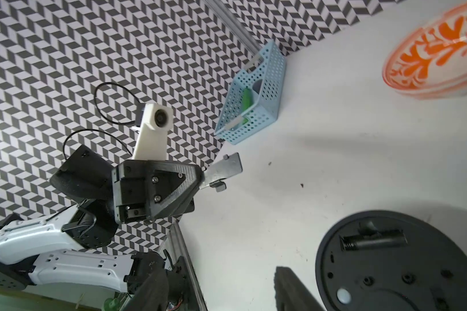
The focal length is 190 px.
<question>Tell me the distance between the camera and the orange bowl at (432,50). Answer in a sentence.</question>
<answer>From the lens, the orange bowl at (432,50) is about 234 mm away.</answer>
<question>Looking at the gripper, is the orange bowl at (432,50) off to its left or its right? Answer in a sentence.</question>
<answer>The orange bowl at (432,50) lies to the gripper's right.</answer>
<question>Vertically, in the gripper's view, how far is the orange bowl at (432,50) from the jaws' center line? Answer in a sentence.</question>
<answer>Aligning the fingers with the orange bowl at (432,50), as seen in the wrist camera, takes a vertical move of 101 mm up.</answer>
